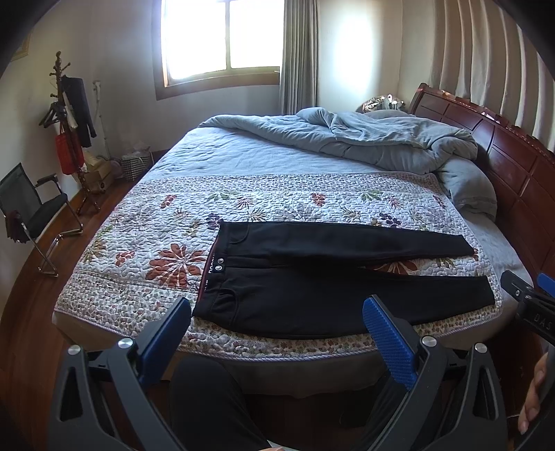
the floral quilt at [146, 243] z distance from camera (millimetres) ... 611
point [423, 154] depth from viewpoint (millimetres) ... 832
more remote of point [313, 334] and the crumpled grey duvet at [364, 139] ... crumpled grey duvet at [364, 139]
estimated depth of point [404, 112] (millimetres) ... 1252
